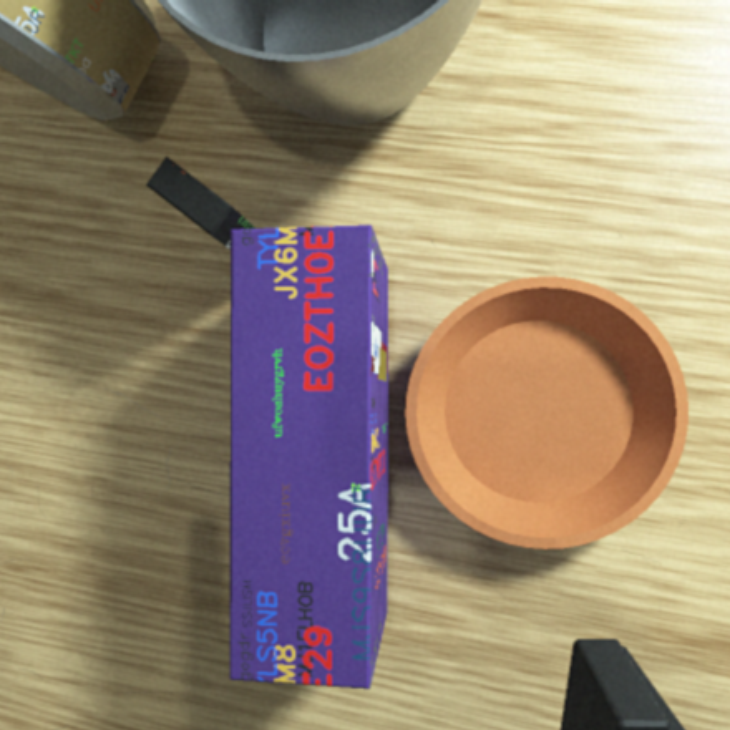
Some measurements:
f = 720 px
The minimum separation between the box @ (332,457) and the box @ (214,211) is 0.005 m.
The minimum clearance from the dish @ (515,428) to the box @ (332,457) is 0.007 m.
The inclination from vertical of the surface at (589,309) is 34 deg.
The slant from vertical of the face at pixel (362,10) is 90 deg.
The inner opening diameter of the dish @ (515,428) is 0.079 m.
